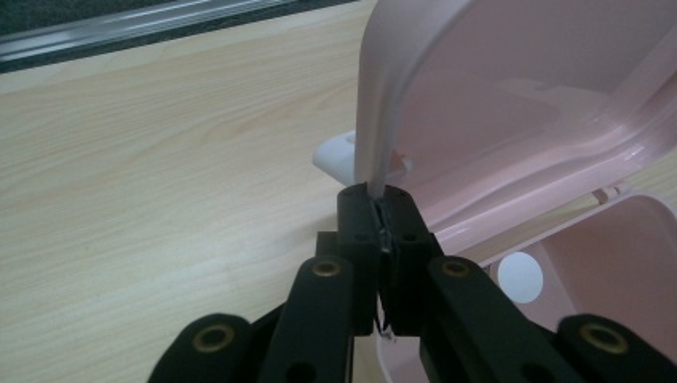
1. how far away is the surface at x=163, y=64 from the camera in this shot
The camera is 33.5 centimetres from the surface at x=163, y=64.
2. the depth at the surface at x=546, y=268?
It's 33.2 centimetres away.
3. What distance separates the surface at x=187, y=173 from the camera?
31.5 centimetres or so.
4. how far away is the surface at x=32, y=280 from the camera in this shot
Approximately 27.8 centimetres.
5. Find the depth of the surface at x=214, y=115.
33.0 centimetres.
